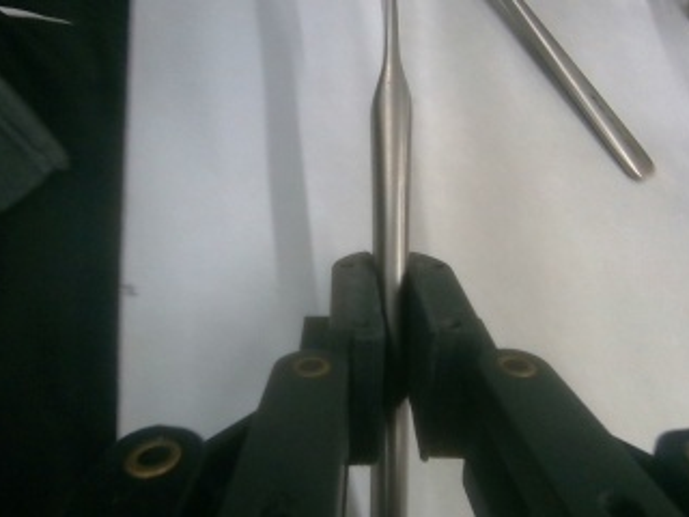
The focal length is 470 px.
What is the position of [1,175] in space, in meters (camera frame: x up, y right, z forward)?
(0.029, -0.120, 0.163)

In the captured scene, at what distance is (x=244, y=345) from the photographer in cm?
11.9

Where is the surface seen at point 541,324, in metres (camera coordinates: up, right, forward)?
(-0.021, 0.062, 0.146)

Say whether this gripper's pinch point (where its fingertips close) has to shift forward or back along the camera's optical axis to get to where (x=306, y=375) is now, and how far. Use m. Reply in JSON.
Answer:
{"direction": "back", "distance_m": 0.047}

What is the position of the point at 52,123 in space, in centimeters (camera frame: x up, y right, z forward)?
(4.9, -10.7, 17.1)

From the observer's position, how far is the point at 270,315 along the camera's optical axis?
0.123 meters

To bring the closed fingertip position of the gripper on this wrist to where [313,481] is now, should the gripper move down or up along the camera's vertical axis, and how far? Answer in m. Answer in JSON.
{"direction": "down", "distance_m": 0.016}

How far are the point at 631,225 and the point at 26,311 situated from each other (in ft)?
0.696

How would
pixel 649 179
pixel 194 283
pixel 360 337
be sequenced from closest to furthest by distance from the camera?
pixel 360 337, pixel 194 283, pixel 649 179

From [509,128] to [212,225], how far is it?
0.109m

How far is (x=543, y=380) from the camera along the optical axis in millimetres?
64

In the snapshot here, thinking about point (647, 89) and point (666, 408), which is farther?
point (647, 89)

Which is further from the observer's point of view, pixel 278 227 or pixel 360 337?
pixel 278 227

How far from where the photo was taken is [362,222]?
139 mm

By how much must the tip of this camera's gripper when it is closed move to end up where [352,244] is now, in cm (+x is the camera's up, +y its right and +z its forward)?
(1.1, -0.7, 2.4)

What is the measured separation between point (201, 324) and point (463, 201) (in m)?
0.089

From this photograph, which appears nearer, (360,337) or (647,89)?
(360,337)

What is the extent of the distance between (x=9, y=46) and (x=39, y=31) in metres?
0.013

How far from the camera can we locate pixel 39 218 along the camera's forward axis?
0.533 feet

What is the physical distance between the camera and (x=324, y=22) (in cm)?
15.8

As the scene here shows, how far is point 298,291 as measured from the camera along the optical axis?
127 millimetres

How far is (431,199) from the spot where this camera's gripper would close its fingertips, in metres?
0.048

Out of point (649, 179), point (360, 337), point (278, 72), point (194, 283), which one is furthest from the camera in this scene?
point (649, 179)

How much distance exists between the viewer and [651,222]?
0.566 ft

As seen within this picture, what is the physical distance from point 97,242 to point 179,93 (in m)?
0.065

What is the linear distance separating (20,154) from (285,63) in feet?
0.330

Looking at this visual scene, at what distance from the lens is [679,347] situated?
158 mm
